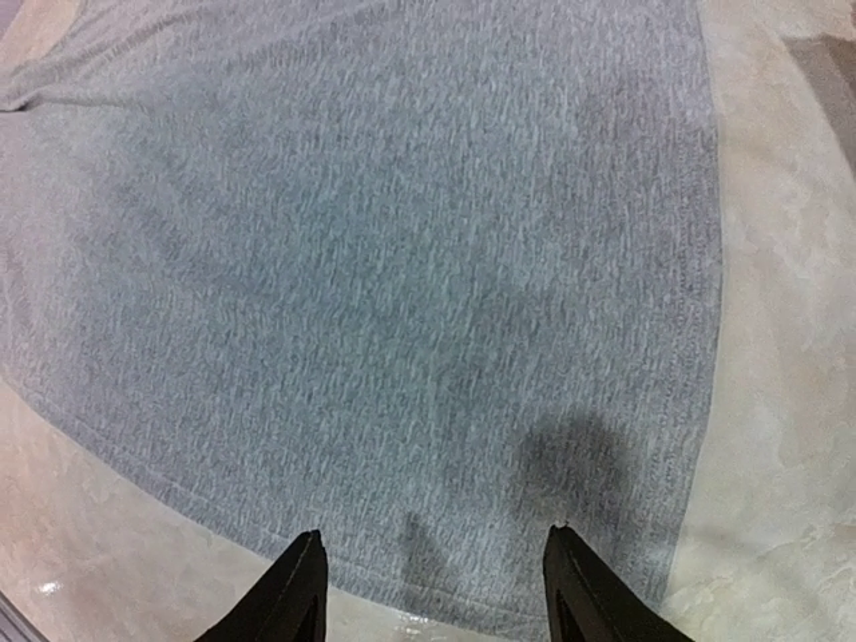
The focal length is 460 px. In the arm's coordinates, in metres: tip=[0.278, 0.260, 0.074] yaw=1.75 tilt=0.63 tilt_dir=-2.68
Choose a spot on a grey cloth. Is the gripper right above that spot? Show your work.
Grey cloth: pixel (361, 270)
Where the gripper would land: (469, 497)
Offset right in the image ~ -0.039 m
Offset up in the image ~ 0.084 m
Image right, in the arm's axes = (cos(yaw), sin(yaw)) = (cos(1.75), sin(1.75)) = (-0.178, 0.984)
Image up, in the arm's axes = (-sin(yaw), cos(yaw)) = (-0.984, -0.178)
Move = offset right * image right + offset up * image up = -0.039 * (-0.178, 0.984) + 0.084 * (-0.984, -0.178) = (-0.076, -0.053) m
Target = tip + move = (0.278, 0.260) + (-0.076, -0.053) = (0.202, 0.207) m
Distance to move = sqrt((-0.076)**2 + (-0.053)**2) = 0.093 m
Lined up (within 0.02 m)? 0.093 >= 0.02, so no
